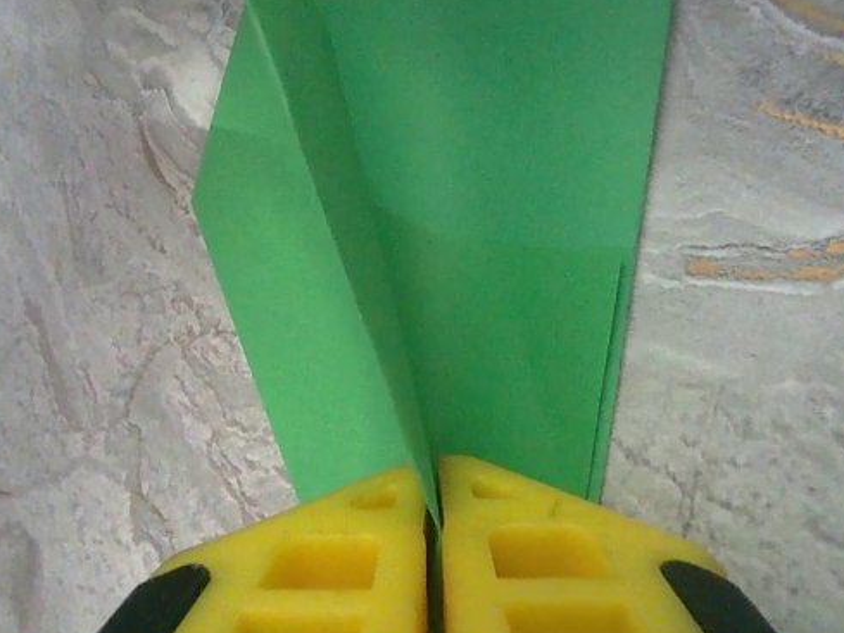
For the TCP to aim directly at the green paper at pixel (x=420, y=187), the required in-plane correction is 0.002 meters left and 0.032 meters up.
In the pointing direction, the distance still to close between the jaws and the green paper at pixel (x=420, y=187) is 0.036 meters.
